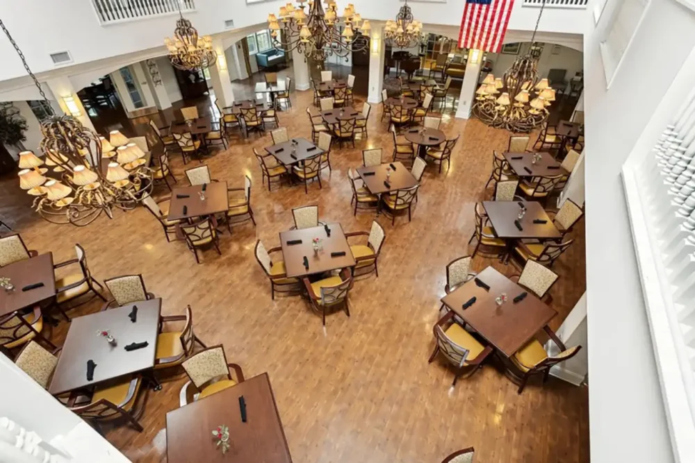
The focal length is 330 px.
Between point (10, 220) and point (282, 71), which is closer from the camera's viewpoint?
point (10, 220)

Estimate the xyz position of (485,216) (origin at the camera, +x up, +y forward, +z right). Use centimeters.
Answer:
(29, 652, 272)

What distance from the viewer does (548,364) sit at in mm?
4188

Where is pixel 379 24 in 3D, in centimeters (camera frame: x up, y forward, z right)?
(728, 1161, 111)

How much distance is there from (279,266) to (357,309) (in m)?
1.57

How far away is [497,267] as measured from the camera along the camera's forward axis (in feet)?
21.0

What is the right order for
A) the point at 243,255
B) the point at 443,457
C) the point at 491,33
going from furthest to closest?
the point at 491,33, the point at 243,255, the point at 443,457

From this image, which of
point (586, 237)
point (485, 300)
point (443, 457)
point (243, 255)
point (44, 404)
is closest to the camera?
point (44, 404)

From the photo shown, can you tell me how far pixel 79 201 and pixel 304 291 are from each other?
3.47m

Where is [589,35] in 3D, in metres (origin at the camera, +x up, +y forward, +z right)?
(4.51, 7.58, 5.54)

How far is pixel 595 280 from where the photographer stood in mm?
2811

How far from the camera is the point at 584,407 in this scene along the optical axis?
4.42 meters

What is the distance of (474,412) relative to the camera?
4422 mm

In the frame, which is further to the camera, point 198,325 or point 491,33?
point 491,33

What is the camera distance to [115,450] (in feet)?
6.48

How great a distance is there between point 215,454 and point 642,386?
140 inches

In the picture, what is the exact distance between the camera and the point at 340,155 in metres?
10.0

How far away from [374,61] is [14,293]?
1221cm

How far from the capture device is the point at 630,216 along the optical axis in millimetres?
2252

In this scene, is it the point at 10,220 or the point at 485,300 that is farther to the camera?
the point at 10,220

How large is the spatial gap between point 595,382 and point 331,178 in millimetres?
7404

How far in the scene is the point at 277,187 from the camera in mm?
8578

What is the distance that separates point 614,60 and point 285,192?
663cm
